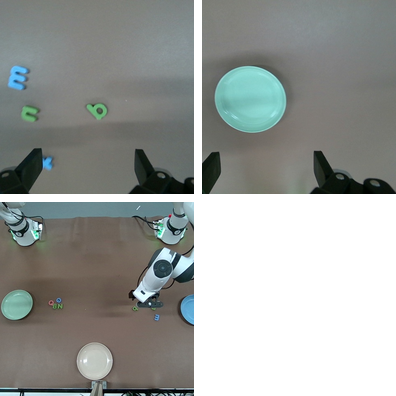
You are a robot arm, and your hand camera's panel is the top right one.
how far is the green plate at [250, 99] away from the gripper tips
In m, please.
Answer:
Approximately 0.312 metres
